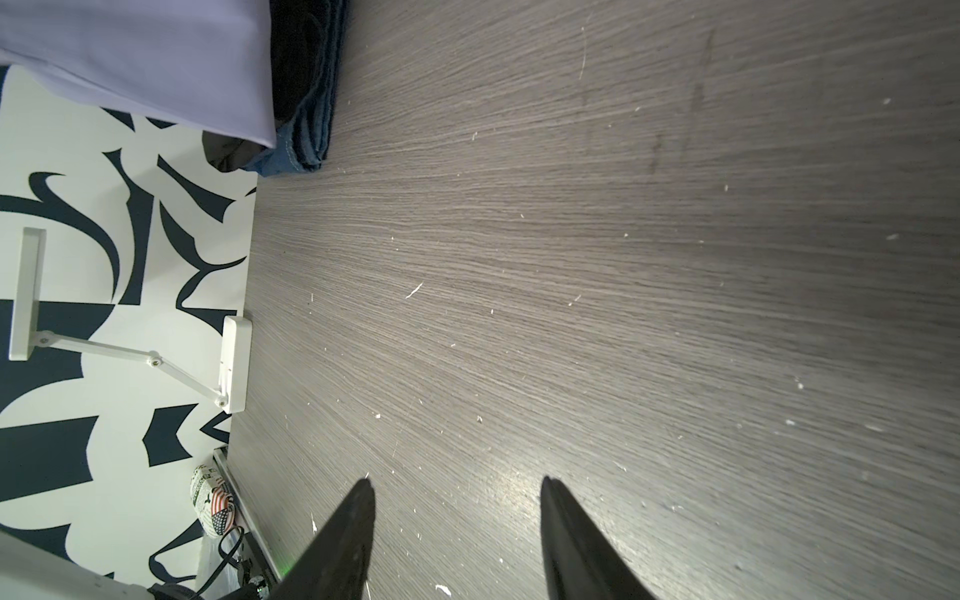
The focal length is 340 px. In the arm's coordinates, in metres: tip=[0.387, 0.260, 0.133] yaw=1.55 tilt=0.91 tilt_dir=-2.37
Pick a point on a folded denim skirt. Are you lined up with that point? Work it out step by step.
Folded denim skirt: pixel (315, 104)
Going straight down, the gripper lands at: (611, 425)
Error right in the image ≈ -0.314 m
Error up in the image ≈ 0.309 m
Image right, in the arm's axes = (cos(yaw), sin(yaw)) = (cos(1.55), sin(1.55)) = (0.021, 1.000)
Image up, in the arm's axes = (-sin(yaw), cos(yaw)) = (-1.000, 0.021)
Move = error right * image right + error up * image up = -0.314 * (0.021, 1.000) + 0.309 * (-1.000, 0.021) = (-0.316, -0.308) m
New position = tip + move = (0.387, 0.260) + (-0.316, -0.308) = (0.071, -0.048) m
Distance to move = sqrt((-0.316)^2 + (-0.308)^2) = 0.441 m
Lined up (within 0.02 m)? 0.441 >= 0.02, so no
